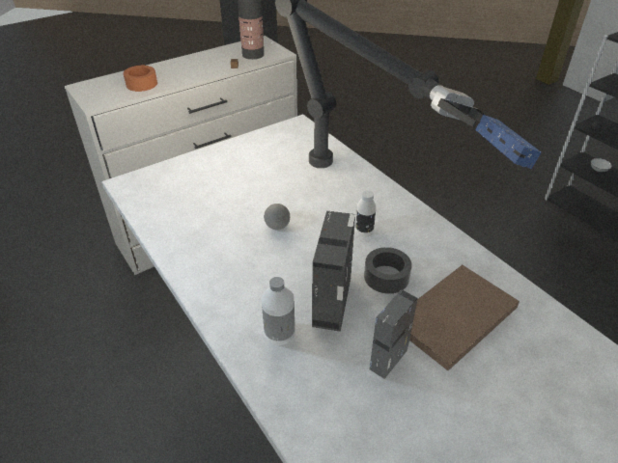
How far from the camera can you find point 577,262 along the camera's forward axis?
233.6 cm

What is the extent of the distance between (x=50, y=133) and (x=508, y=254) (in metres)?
2.625

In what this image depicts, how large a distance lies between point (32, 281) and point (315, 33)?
3.016 m

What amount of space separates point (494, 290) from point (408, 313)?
0.320 meters

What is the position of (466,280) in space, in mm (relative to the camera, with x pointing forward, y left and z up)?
(1263, -373, -115)

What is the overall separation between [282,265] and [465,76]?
2.905 meters

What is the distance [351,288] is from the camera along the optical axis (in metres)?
1.275

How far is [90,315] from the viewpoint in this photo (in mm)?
2112

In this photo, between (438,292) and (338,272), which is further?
(438,292)

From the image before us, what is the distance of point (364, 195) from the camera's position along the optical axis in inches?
52.99

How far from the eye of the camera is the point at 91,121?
70.85 inches

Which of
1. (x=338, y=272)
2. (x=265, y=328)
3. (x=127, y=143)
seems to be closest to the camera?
(x=338, y=272)

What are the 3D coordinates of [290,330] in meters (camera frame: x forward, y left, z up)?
(1.134, 0.040, -0.210)

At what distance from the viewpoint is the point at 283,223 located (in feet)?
4.585

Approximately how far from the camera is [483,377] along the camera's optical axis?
1090 millimetres

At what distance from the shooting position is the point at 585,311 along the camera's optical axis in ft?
6.988

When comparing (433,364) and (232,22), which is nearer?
(433,364)
